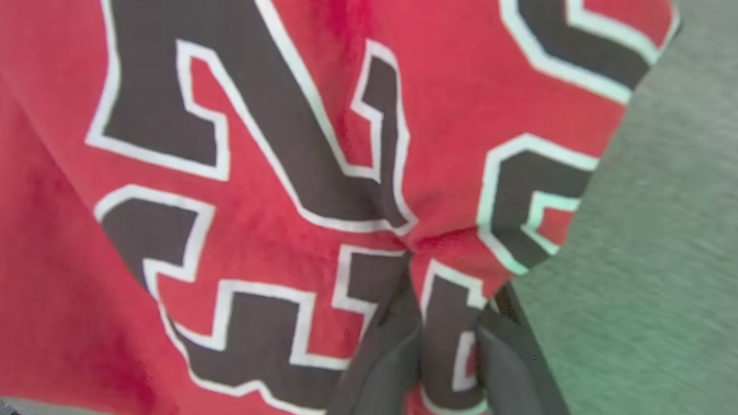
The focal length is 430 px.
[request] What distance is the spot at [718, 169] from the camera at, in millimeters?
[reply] 102 millimeters
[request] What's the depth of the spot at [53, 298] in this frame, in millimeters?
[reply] 147 millimeters
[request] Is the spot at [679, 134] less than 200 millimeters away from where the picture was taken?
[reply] yes
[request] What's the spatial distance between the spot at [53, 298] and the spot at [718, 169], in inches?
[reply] 7.9 inches
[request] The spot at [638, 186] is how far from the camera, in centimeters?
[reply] 10.9 centimeters
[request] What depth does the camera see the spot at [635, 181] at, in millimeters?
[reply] 109 millimeters
